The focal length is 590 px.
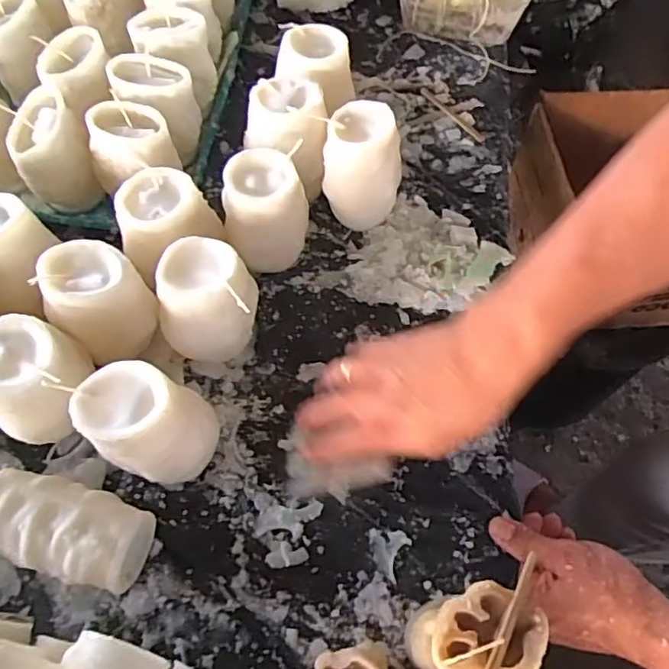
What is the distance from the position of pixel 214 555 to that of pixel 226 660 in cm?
7.2

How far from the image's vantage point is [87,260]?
442 mm

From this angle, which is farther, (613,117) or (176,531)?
(613,117)

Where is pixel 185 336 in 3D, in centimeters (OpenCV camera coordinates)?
(-11.9, 0.2, 47.1)

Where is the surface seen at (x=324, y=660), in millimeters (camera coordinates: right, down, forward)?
(-6, 201, 364)

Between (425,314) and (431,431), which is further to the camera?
(425,314)

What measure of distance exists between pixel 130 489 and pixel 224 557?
0.314ft

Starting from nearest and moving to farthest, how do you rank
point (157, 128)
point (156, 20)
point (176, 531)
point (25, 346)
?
point (25, 346) < point (176, 531) < point (157, 128) < point (156, 20)

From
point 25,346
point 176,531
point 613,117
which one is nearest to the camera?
point 25,346

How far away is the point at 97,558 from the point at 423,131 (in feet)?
1.72

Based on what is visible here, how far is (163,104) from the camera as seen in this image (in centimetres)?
55.2

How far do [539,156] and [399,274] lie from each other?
0.34 m

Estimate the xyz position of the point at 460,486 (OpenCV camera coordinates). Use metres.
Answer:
(0.101, 0.122, 0.476)

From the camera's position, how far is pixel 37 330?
0.42 metres

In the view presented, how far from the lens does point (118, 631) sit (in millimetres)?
427

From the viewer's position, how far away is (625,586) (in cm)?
39.4

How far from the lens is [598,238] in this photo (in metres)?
0.33

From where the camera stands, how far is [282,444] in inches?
19.27

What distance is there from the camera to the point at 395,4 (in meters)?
0.74

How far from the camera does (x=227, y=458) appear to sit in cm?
48.7

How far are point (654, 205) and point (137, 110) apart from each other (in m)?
0.43

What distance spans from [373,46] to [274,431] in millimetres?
489

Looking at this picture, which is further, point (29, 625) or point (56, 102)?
point (56, 102)
